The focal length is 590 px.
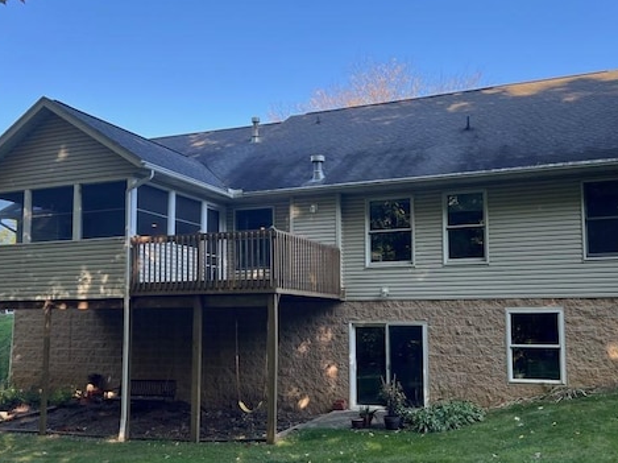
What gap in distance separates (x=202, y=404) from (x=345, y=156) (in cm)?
676

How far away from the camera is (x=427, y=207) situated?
12549 mm

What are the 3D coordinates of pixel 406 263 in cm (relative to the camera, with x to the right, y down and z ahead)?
(209, 68, 1255)

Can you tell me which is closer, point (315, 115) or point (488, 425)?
point (488, 425)

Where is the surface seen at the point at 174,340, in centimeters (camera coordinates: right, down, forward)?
(-324, 264, 1417)

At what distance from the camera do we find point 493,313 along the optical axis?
11.7m

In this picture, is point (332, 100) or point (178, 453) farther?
point (332, 100)

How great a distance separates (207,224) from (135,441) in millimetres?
5073

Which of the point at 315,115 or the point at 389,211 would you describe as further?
the point at 315,115

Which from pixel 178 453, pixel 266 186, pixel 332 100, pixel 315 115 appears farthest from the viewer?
pixel 332 100

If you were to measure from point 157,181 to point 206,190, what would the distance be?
46.0 inches

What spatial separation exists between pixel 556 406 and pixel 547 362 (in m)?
1.20

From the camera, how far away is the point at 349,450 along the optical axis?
29.8 ft

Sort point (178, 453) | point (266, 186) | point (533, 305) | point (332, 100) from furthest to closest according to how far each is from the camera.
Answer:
point (332, 100), point (266, 186), point (533, 305), point (178, 453)

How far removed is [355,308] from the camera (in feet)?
42.0

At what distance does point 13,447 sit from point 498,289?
954 centimetres

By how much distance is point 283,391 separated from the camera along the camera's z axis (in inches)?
517

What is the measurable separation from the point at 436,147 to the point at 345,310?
416 cm

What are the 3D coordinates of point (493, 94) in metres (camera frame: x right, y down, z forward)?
(4.88, -3.62, 15.60)

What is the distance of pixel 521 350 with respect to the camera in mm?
11418

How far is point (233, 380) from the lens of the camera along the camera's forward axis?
13.6 m

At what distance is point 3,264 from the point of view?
12744mm

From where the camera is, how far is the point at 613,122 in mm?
11843
